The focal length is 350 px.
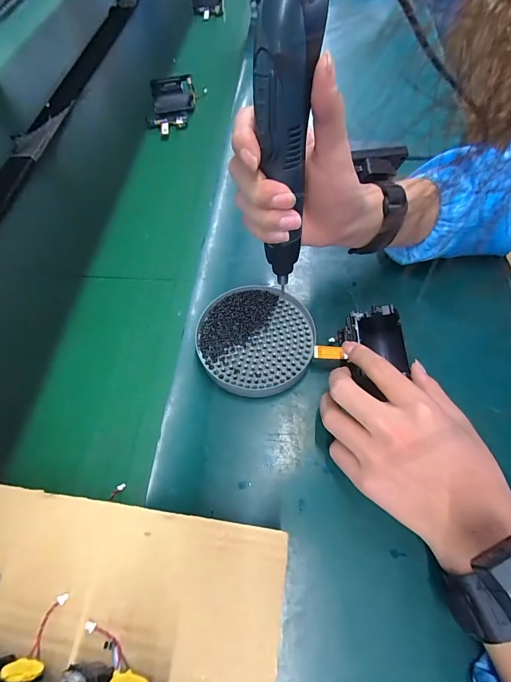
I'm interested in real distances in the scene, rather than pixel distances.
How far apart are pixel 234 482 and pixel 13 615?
16.0 centimetres

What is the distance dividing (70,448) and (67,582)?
0.13 meters

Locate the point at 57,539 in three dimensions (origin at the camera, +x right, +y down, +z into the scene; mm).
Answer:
(-134, 134, 235)

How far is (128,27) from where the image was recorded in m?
0.81

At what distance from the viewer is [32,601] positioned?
0.22m

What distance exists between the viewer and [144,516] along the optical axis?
9.42 inches

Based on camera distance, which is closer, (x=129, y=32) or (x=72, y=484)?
(x=72, y=484)

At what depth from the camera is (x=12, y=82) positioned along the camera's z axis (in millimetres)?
865

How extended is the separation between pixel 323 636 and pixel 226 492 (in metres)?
0.12

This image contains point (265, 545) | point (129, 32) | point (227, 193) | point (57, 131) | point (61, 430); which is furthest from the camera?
point (129, 32)

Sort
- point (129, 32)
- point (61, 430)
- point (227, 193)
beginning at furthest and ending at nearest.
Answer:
point (129, 32)
point (227, 193)
point (61, 430)

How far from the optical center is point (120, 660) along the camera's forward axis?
0.20 meters

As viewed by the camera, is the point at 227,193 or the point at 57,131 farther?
the point at 57,131

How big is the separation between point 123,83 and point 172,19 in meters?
0.28

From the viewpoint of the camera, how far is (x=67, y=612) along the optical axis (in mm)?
213

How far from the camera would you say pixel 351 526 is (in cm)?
27.5

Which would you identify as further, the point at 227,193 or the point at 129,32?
the point at 129,32

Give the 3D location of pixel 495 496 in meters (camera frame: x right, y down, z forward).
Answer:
(0.158, 0.102, 0.230)

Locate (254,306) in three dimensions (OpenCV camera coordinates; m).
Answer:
(-0.001, -0.035, 0.357)

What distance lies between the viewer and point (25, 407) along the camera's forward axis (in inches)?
14.30

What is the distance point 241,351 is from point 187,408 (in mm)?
73

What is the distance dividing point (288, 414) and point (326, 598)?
0.14m

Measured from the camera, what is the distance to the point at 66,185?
0.58m
